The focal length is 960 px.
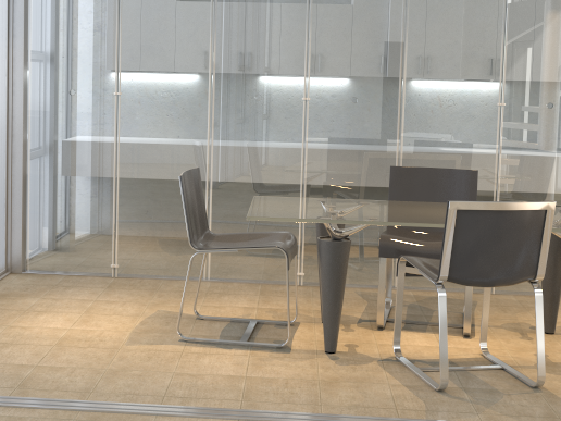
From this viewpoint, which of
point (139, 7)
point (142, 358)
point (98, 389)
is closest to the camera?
point (98, 389)

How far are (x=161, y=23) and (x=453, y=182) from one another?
90.1 inches

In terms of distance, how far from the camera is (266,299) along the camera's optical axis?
6445 millimetres

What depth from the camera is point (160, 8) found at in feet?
21.9

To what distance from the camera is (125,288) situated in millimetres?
6584

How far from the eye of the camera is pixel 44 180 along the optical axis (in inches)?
270

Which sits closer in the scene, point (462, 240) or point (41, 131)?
point (462, 240)

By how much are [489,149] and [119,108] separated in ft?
8.52

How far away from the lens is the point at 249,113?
6771mm

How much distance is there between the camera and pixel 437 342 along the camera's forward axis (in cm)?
559

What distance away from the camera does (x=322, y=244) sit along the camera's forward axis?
515 cm

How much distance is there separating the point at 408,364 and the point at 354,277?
188cm

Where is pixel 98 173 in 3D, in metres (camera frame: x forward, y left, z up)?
(6.82, 1.30, 0.26)

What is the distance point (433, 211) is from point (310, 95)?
1.59 metres

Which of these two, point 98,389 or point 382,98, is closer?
point 98,389

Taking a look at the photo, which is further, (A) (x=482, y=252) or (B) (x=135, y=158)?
(B) (x=135, y=158)

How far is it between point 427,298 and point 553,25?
6.71 ft

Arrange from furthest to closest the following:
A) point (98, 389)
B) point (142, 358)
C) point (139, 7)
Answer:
point (139, 7) > point (142, 358) > point (98, 389)

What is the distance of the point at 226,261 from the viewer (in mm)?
6929

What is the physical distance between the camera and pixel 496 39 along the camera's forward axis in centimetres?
665

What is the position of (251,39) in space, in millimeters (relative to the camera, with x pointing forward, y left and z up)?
(6700, 201, 1195)

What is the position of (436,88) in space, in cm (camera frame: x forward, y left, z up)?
(673, -108, 84)

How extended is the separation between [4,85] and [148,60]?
40.8 inches
